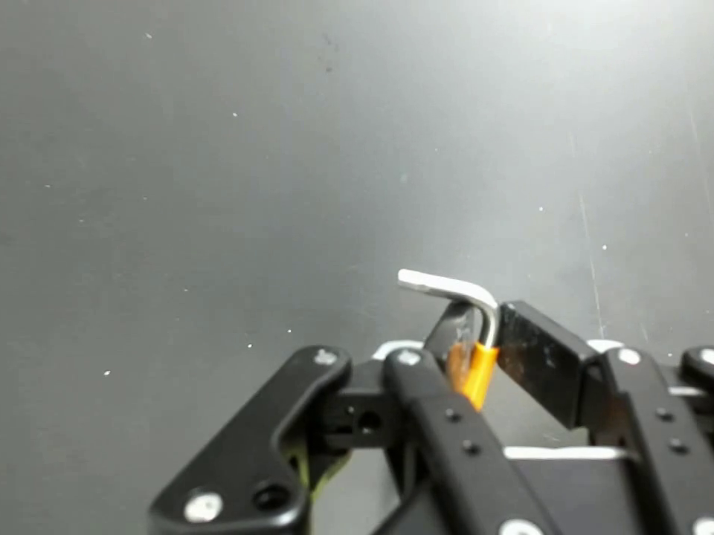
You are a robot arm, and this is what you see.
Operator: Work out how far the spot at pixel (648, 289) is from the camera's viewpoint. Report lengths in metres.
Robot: 0.28
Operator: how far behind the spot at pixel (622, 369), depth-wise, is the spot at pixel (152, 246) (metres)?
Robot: 0.18
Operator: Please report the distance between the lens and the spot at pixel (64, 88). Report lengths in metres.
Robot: 0.29
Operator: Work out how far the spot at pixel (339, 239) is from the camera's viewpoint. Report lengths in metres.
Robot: 0.29
